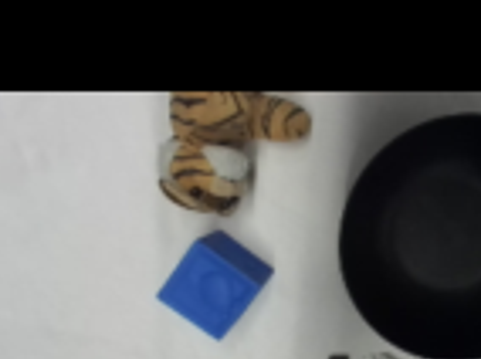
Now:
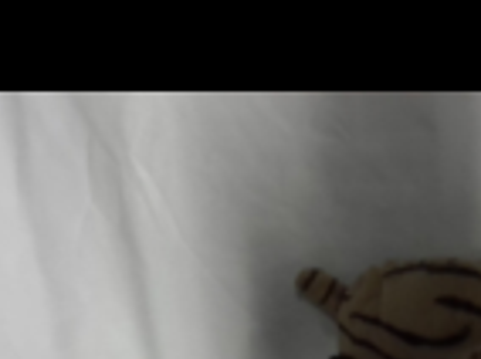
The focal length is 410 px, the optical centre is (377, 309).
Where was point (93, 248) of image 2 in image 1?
out of view
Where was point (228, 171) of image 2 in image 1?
out of view
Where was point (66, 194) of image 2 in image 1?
out of view
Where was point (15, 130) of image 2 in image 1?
out of view
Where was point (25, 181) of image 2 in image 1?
out of view
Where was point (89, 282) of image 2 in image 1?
out of view
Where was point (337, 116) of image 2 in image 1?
out of view
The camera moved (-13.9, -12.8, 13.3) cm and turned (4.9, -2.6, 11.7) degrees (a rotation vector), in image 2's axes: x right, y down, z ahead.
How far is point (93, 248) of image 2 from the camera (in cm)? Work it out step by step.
Same point in image 1: out of view, so can't triangulate
Depth by eye: about 17.1 cm
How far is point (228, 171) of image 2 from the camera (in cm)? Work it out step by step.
Same point in image 1: out of view, so can't triangulate
Depth by eye: about 16.7 cm
